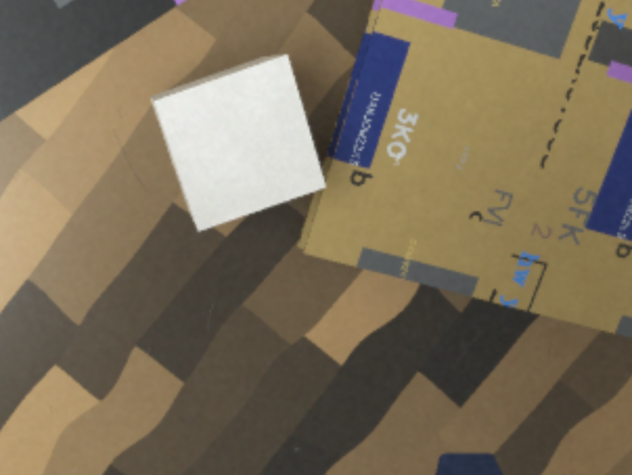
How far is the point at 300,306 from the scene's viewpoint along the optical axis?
0.255m

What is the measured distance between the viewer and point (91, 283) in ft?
0.783

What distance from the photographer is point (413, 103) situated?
24.1 centimetres

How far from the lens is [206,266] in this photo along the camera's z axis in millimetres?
246

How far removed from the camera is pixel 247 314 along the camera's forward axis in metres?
0.252

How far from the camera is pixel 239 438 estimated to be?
0.260 meters

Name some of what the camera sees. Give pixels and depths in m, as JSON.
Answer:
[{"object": "cube", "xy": [239, 141], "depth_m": 0.206}, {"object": "book", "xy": [595, 111], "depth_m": 0.254}]

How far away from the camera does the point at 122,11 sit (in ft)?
0.738

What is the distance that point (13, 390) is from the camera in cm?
24.0
